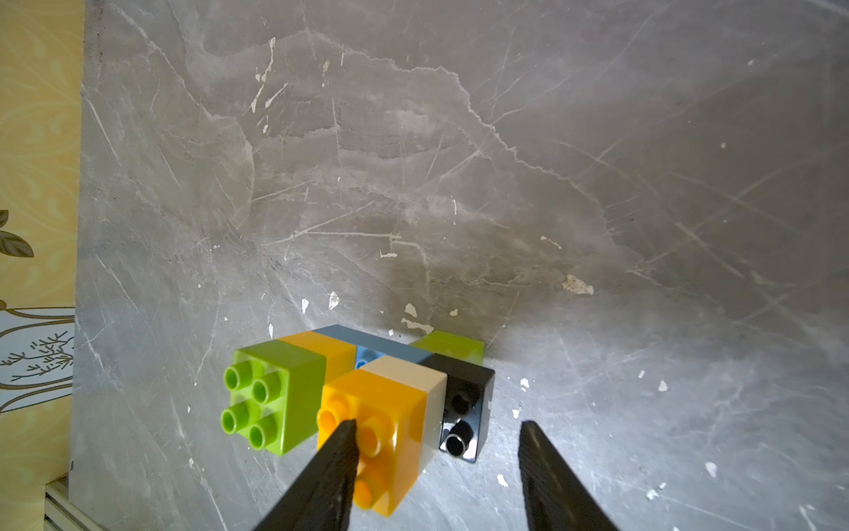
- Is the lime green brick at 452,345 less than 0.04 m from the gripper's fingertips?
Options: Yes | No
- No
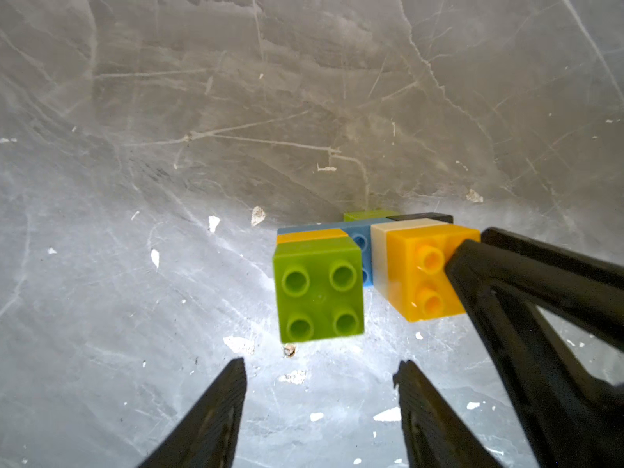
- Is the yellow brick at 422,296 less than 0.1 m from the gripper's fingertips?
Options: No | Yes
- Yes
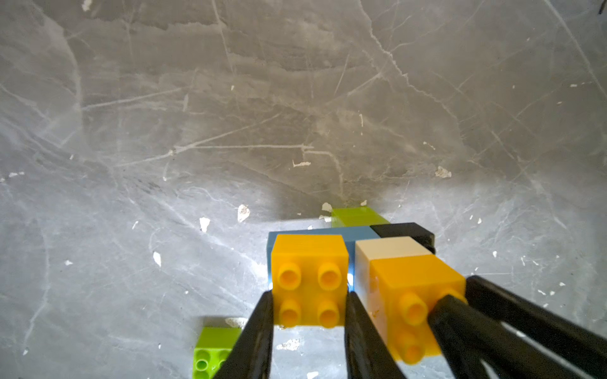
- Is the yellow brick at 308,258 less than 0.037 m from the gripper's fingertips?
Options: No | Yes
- Yes
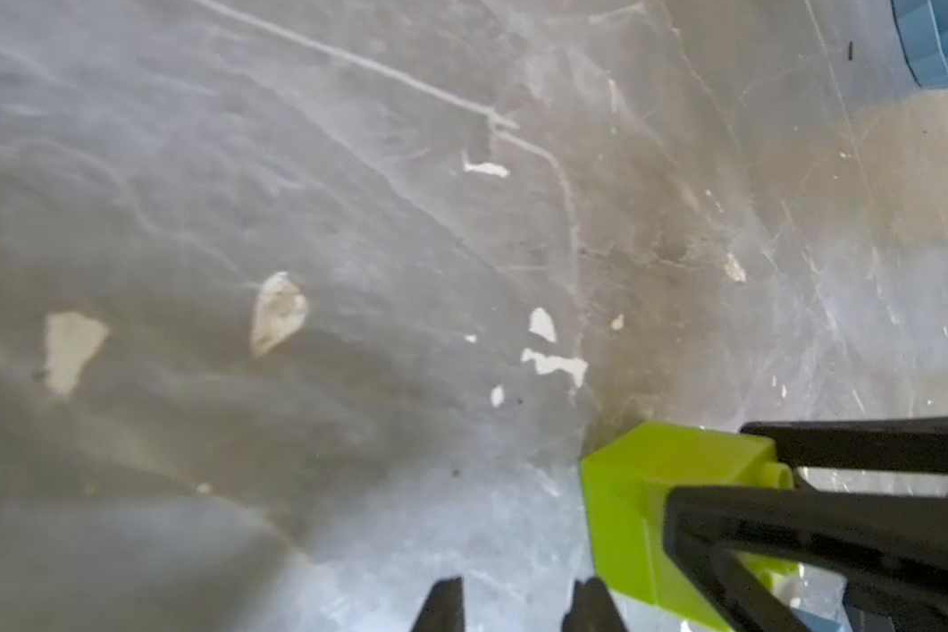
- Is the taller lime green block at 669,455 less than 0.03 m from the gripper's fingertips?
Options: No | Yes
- No
